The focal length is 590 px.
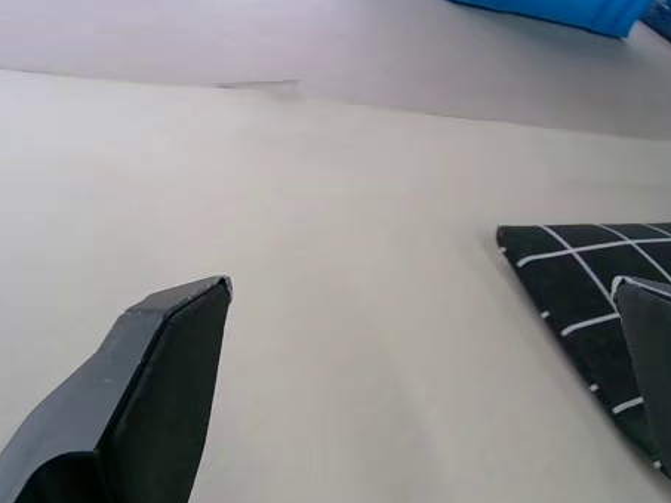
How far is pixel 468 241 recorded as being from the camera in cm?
24.6

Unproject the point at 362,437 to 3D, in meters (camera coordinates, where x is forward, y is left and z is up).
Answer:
(0.169, -0.008, -0.055)

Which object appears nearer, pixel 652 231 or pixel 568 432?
pixel 568 432

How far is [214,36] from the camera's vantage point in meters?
0.291

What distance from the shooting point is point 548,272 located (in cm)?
22.9

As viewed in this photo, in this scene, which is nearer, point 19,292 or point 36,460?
point 36,460

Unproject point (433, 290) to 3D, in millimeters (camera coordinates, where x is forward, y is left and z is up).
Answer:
(219, -37, -15)

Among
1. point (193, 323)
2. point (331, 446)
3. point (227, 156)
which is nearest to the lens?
point (193, 323)

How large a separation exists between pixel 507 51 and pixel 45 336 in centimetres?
38.7

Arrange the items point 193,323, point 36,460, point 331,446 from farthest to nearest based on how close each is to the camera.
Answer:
1. point 331,446
2. point 193,323
3. point 36,460

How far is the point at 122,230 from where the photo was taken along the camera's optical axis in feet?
0.625

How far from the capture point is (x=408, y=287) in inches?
8.49

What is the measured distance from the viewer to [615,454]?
0.195 metres

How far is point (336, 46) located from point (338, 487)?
0.817 ft

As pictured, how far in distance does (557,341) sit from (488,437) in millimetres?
63

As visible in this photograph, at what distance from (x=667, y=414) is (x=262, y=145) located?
0.190 meters

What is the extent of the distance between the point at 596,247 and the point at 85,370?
0.231 meters

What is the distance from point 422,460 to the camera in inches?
6.71

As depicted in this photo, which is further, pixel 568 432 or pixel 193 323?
pixel 568 432

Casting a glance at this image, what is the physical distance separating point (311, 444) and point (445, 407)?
0.158 ft

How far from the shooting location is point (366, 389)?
0.181m

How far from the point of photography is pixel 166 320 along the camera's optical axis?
7.8cm

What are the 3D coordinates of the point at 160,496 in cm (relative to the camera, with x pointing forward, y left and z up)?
(7.2, 2.1, -3.0)
